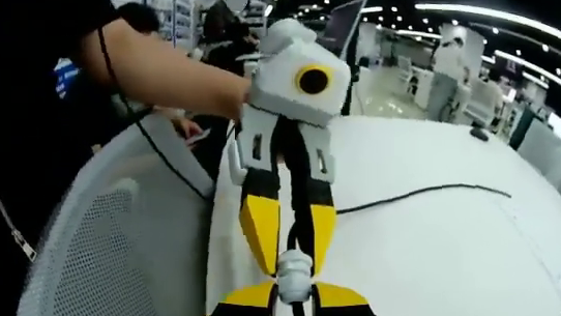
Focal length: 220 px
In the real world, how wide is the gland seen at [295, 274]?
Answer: 0.8 in
